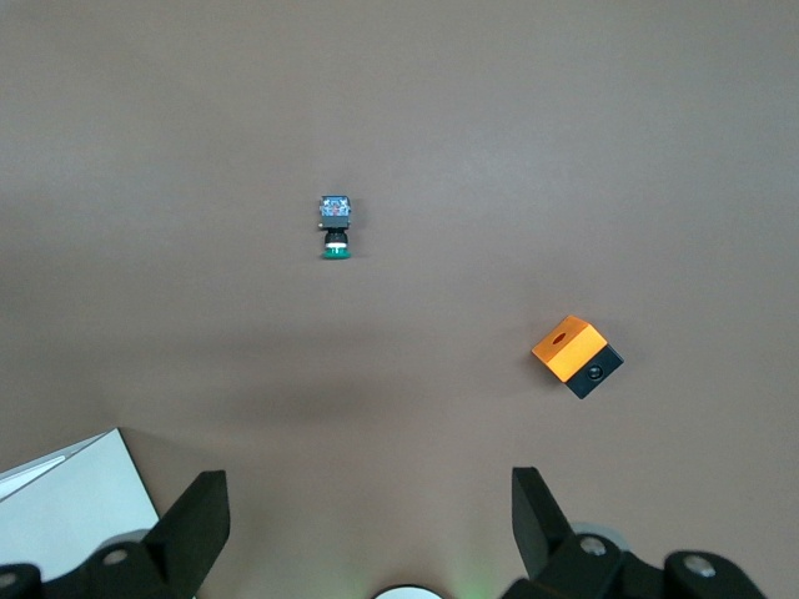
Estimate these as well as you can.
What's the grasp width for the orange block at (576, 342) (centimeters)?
7.1 centimeters
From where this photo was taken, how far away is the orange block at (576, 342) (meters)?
0.580 meters
